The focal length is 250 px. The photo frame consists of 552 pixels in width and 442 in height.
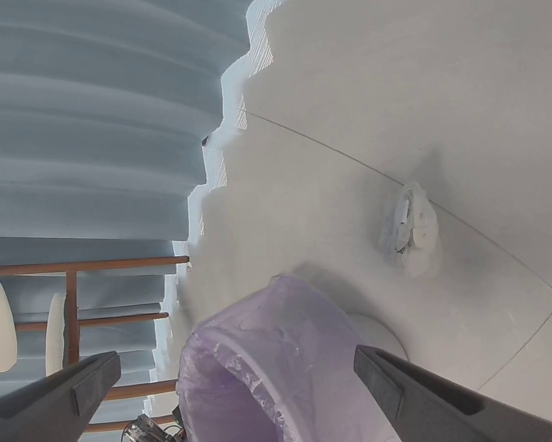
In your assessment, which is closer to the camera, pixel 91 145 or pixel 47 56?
pixel 47 56

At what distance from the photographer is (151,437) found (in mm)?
316

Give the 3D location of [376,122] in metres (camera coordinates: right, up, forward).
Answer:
(0.151, 0.144, 0.357)

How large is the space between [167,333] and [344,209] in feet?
3.13

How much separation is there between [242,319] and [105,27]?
0.64m

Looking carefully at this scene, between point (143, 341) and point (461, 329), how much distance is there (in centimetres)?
113.3

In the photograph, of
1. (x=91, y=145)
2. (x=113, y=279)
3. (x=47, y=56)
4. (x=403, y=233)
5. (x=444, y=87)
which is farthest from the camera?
(x=113, y=279)

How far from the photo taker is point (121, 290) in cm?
80.1

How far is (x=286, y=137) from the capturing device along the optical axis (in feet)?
1.63

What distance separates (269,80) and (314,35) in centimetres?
14.1

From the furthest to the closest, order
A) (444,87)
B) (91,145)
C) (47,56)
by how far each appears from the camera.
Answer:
(91,145), (47,56), (444,87)

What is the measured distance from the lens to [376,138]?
35.9cm

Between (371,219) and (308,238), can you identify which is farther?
(308,238)

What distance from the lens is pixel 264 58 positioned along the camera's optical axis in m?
0.55

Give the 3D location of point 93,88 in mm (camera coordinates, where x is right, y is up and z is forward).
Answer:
(-372, 285, 418)

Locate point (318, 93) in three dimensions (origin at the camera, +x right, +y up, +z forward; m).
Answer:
(0.080, 0.228, 0.436)

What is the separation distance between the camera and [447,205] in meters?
0.29

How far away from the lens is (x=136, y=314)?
0.88m

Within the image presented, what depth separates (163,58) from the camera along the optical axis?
52.9cm

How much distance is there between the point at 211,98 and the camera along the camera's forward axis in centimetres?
62.0

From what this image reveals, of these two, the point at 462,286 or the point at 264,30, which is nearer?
the point at 462,286

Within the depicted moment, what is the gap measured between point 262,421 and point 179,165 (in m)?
0.61

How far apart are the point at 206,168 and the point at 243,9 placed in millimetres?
468
